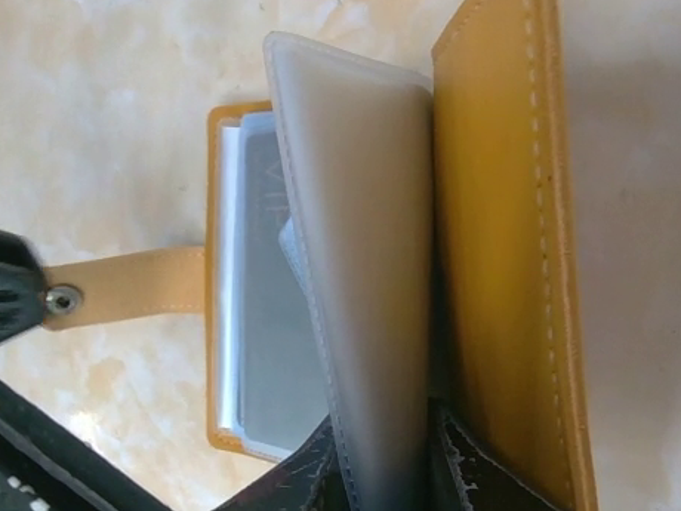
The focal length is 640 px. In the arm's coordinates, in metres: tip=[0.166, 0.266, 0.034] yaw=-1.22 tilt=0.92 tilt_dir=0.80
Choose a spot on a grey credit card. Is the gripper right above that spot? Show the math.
Grey credit card: pixel (282, 363)
Where the gripper would land: (436, 396)
Gap right in the image ≈ -0.043 m
Gap up in the image ≈ 0.006 m
Image right, in the arm's axes = (cos(yaw), sin(yaw)) = (cos(-1.22), sin(-1.22)) = (0.344, -0.939)
Image up, in the arm's axes = (-sin(yaw), cos(yaw)) = (0.939, 0.344)
Move = gap right * image right + gap up * image up = -0.043 * (0.344, -0.939) + 0.006 * (0.939, 0.344) = (-0.009, 0.042) m
Target = tip + move = (0.166, 0.266) + (-0.009, 0.042) = (0.157, 0.308) m
Distance to move = sqrt((-0.009)^2 + 0.042^2) = 0.043 m
Lined up (within 0.02 m)? 0.043 >= 0.02, so no
